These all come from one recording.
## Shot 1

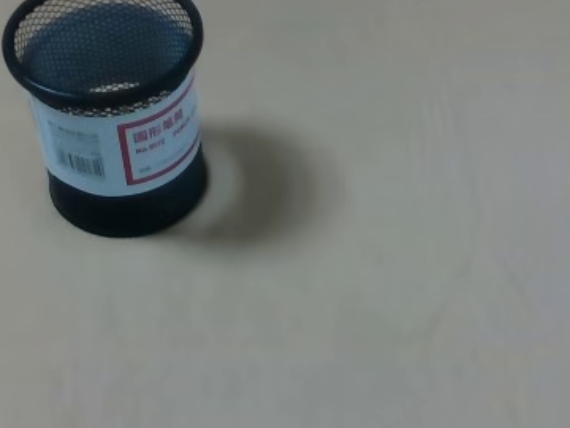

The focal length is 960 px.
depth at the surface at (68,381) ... 425 mm
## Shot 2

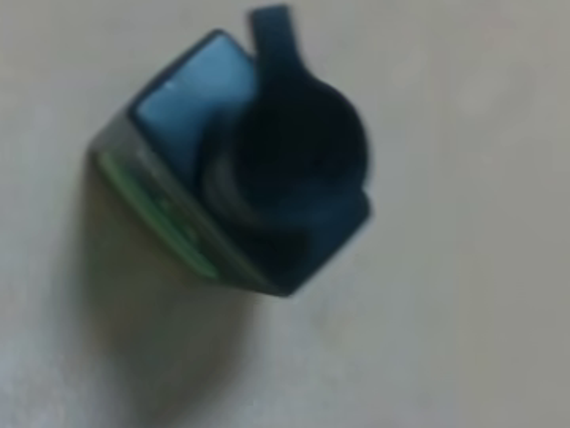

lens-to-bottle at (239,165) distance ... 202 mm
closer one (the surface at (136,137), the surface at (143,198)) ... The surface at (136,137)
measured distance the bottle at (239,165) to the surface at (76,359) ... 142 mm
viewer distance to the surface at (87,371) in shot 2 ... 318 mm
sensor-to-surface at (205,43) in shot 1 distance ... 579 mm
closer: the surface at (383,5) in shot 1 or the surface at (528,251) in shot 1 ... The surface at (528,251) in shot 1
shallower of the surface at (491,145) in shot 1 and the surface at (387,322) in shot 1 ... The surface at (387,322) in shot 1
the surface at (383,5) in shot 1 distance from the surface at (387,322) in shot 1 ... 238 mm
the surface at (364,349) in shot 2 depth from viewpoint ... 350 mm
